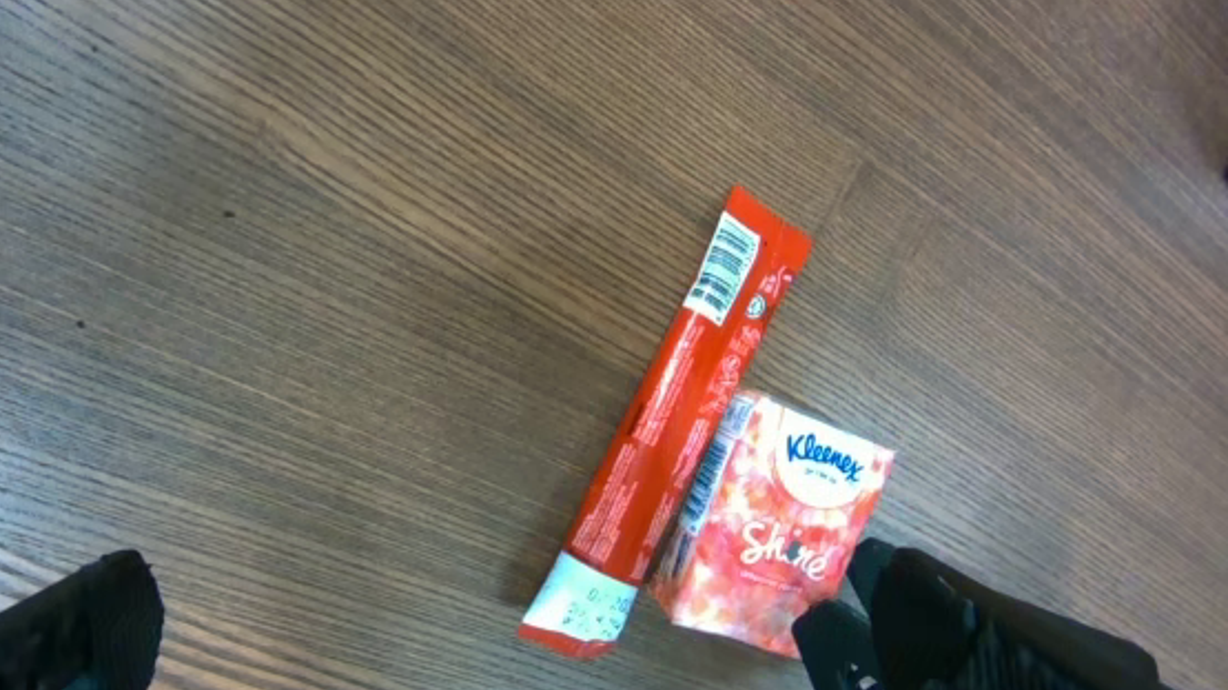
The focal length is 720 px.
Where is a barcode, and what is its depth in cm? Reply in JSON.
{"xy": [732, 247], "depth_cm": 22.5}
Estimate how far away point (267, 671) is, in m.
0.210
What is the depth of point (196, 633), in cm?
20.3
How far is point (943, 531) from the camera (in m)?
0.275
